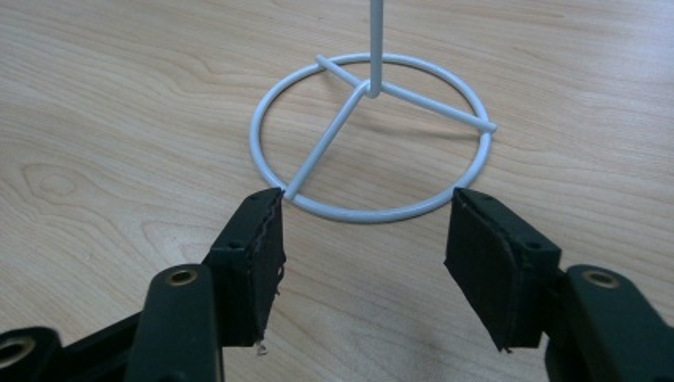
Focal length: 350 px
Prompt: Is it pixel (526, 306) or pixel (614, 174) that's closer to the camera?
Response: Pixel (526, 306) is closest.

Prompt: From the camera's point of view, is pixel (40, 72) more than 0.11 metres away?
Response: yes

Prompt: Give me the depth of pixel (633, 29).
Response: 0.242 metres or so.

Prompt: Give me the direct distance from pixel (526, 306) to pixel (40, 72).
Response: Close to 0.351 metres.

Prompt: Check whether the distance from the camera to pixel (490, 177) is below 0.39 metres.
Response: yes

